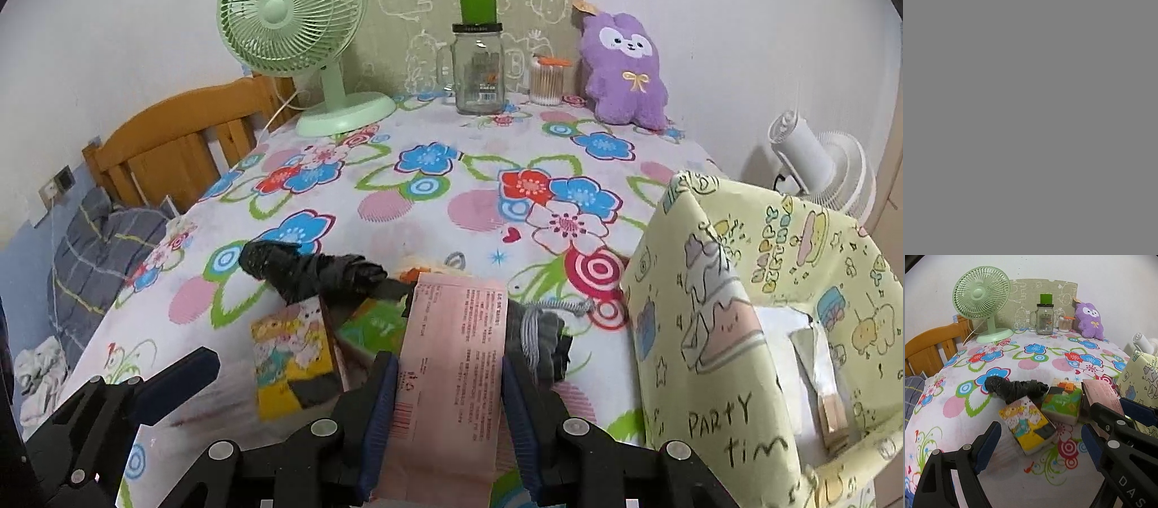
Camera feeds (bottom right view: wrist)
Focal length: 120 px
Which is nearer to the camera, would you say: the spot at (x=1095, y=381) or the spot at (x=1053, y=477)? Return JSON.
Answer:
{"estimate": "spot at (x=1053, y=477)"}
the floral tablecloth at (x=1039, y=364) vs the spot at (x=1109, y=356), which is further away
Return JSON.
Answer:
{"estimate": "spot at (x=1109, y=356)"}
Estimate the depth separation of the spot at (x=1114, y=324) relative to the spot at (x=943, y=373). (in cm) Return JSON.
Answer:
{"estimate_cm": 26.7}
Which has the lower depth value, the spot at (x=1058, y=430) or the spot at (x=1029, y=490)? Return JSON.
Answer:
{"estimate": "spot at (x=1029, y=490)"}
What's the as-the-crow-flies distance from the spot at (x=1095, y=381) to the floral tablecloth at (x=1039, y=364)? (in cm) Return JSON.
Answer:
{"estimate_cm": 17.4}
